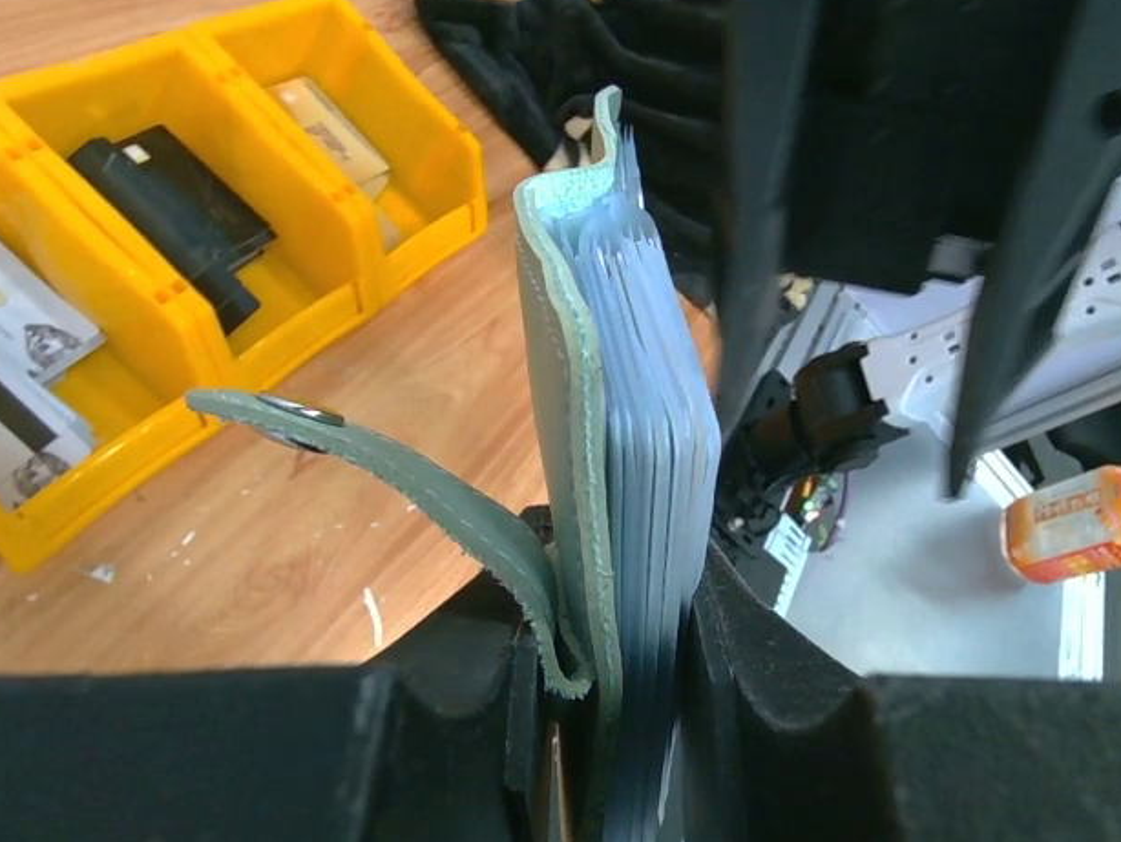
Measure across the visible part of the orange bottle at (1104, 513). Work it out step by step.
True size ≈ 10.2 cm
Edge pixels: (1094, 472), (1117, 566)
Size in pixels = √((1117 − 1094)² + (566 − 472)²) = 97 px
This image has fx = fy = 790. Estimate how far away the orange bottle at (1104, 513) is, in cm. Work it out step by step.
Depth = focal length × true size / size in pixels = 790 × 10.2 / 97 = 83.1 cm
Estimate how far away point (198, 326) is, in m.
0.380
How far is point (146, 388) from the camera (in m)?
0.420
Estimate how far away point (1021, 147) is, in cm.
18.6
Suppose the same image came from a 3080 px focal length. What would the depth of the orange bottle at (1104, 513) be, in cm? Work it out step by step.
Depth = focal length × true size / size in pixels = 3080 × 10.2 / 97 = 323.9 cm
